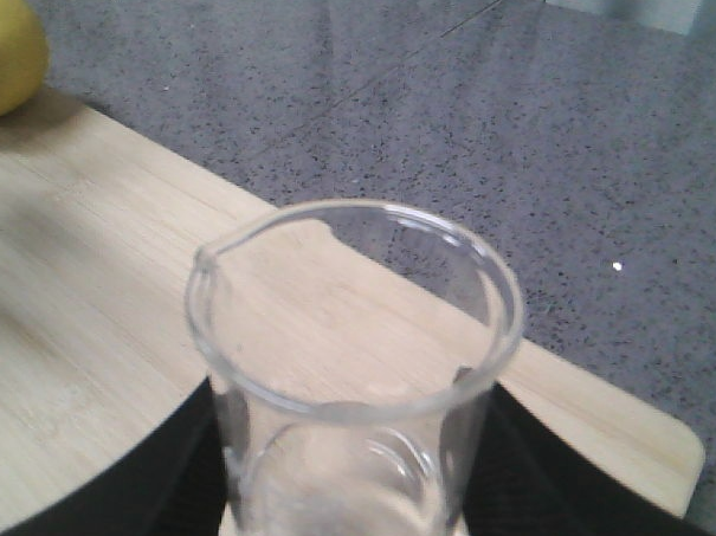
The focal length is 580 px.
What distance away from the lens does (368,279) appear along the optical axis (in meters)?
0.183

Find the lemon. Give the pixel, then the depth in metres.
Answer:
(1, 47), 0.248 metres

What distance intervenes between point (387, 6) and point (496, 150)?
0.678 feet

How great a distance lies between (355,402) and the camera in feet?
0.469

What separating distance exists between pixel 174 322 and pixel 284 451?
0.088 meters

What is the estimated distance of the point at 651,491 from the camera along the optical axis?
0.494 ft

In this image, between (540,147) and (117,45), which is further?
(117,45)

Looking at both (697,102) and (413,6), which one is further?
(413,6)

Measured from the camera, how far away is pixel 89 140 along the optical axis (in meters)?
0.272

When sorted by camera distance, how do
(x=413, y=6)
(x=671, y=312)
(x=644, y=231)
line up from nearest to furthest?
(x=671, y=312)
(x=644, y=231)
(x=413, y=6)

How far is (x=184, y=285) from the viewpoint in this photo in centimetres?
20.5

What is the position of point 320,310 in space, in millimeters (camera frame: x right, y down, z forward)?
(-11, 13, 170)

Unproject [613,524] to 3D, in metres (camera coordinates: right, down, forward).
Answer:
(0.029, 0.029, 0.067)

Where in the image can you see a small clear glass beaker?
(358, 361)

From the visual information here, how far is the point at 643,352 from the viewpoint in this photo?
0.206m

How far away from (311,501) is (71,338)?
0.362 ft

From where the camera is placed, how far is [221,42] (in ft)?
1.300

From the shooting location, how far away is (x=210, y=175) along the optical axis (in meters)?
0.252

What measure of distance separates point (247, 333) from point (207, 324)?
11 mm
